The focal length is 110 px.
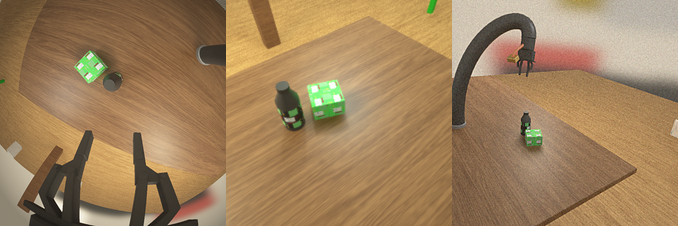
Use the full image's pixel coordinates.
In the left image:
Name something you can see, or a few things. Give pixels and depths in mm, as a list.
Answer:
- box [91, 66]: 349 mm
- bottle [111, 83]: 280 mm

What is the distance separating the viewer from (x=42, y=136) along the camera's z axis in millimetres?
1817

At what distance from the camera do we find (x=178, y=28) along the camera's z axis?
0.277 meters

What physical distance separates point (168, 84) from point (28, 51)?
738 mm

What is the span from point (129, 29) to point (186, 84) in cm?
32.3

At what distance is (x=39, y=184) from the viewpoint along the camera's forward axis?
1.072 m

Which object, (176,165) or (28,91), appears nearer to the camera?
(28,91)

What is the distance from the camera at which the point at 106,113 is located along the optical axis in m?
0.477

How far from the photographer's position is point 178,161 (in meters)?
0.547

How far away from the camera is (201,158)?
519mm

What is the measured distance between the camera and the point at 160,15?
0.886 feet

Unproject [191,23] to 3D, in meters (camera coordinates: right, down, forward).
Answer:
(0.313, -0.385, 0.248)

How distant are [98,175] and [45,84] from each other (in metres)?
2.171

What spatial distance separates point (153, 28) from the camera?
0.300 meters

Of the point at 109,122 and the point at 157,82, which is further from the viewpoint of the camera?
the point at 109,122

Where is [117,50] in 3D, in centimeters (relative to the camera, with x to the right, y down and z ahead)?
(1.0, -23.9, 36.2)

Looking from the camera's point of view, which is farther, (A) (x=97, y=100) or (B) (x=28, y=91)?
(B) (x=28, y=91)

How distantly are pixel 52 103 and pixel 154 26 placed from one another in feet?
1.893
